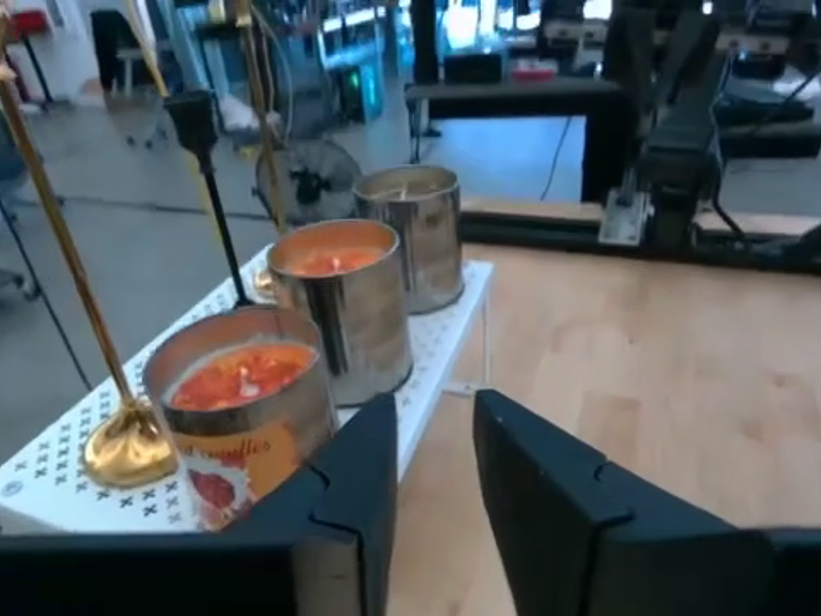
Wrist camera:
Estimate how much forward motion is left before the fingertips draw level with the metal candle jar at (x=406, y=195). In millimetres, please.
304 mm
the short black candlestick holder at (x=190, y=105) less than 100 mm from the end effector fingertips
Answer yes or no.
No
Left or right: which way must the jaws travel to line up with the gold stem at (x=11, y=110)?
Left
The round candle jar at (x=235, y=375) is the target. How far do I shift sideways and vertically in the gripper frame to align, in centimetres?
Left 7.6 cm; down 5.6 cm
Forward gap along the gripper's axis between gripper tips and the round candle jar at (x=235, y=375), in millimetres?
129 mm
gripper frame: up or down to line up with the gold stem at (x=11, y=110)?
Up
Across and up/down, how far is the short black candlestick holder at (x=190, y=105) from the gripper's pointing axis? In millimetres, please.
Left 115 mm; up 60 mm
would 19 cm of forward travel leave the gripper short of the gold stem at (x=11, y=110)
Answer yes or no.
No
